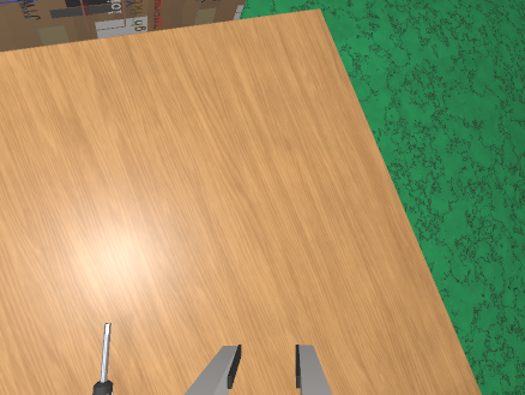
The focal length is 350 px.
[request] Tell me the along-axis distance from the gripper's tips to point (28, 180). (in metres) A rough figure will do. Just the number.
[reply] 0.20
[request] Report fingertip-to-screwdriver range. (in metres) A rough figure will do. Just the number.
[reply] 0.26
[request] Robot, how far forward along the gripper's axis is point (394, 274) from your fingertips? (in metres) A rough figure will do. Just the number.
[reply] 0.34
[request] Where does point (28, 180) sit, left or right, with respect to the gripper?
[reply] left
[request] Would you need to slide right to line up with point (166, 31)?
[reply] No.
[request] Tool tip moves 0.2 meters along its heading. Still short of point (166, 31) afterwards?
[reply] Yes.
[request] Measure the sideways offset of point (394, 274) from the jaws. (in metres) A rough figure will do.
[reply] right 0.16
